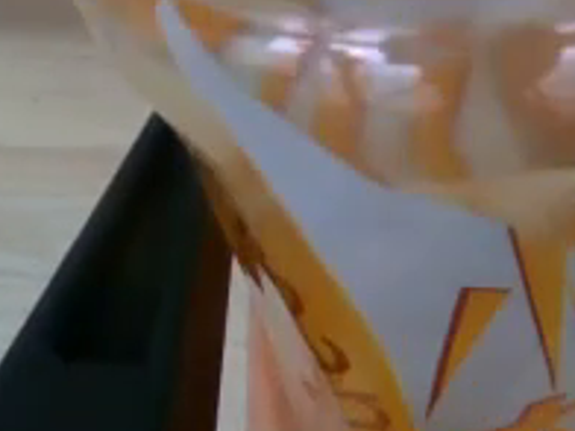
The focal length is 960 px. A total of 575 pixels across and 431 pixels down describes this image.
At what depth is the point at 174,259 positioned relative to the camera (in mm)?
97

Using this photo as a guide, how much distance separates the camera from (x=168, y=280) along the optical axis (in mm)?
95

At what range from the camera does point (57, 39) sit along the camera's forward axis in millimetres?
449

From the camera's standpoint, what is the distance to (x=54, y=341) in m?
0.087

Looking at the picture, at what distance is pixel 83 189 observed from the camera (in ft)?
1.157

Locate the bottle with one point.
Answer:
(450, 24)
